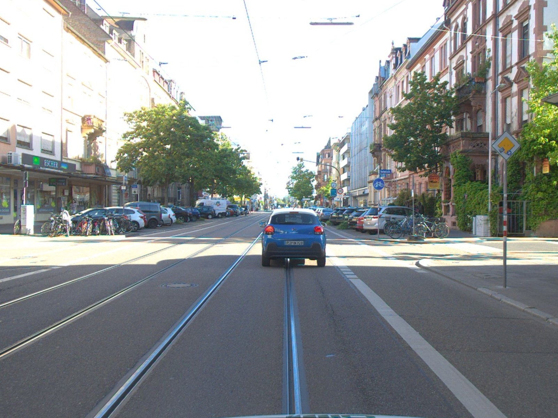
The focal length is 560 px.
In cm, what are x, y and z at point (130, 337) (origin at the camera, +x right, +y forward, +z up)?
(-174, 671, -144)

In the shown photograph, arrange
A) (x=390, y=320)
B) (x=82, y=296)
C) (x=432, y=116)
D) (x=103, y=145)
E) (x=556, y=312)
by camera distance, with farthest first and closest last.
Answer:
(x=103, y=145) > (x=432, y=116) > (x=82, y=296) > (x=556, y=312) > (x=390, y=320)

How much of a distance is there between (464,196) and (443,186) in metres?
5.82

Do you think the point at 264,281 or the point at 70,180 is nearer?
the point at 264,281

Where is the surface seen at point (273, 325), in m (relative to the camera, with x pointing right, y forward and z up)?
(-0.06, 7.36, -1.45)

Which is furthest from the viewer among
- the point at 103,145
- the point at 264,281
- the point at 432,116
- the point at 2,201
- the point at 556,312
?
the point at 103,145

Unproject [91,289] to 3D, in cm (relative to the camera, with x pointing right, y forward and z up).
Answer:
(-351, 1070, -144)

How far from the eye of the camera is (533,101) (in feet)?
85.4

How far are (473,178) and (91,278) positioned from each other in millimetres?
31047

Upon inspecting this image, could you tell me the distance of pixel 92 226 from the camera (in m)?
28.7

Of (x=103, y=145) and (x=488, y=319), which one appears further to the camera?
(x=103, y=145)

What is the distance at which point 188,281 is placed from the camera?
11654 millimetres

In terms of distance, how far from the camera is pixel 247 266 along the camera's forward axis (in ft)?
47.9

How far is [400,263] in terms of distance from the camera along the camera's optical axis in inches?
630

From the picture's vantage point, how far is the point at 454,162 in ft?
114

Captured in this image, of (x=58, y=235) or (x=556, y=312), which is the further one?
(x=58, y=235)

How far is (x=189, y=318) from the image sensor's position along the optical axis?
811 cm

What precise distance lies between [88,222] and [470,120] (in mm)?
25182

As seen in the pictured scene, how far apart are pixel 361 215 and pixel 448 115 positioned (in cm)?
884

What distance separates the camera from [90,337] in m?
6.73

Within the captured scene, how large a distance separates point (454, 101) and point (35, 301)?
1315 inches

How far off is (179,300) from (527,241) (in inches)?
742

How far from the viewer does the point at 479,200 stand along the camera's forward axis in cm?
3005
